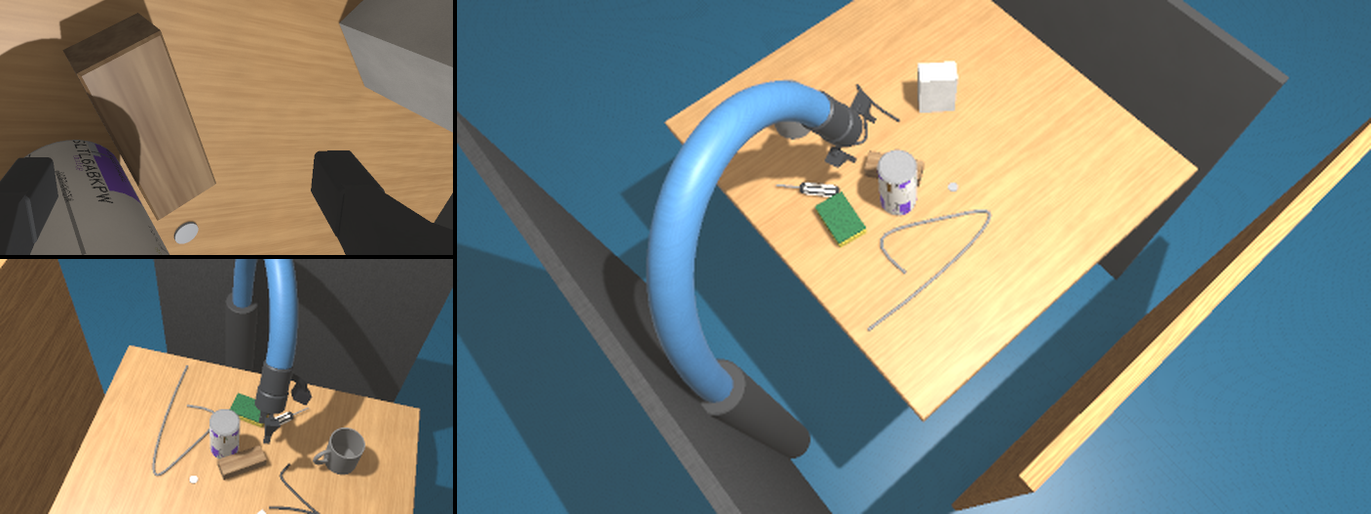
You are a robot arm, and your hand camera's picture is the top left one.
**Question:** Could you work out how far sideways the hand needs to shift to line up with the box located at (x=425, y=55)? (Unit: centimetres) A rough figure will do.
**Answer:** Right 13 cm.

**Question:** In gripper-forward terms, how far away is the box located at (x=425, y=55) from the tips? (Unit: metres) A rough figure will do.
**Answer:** 0.11 m.

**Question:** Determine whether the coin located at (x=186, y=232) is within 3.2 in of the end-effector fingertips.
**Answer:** Nope.

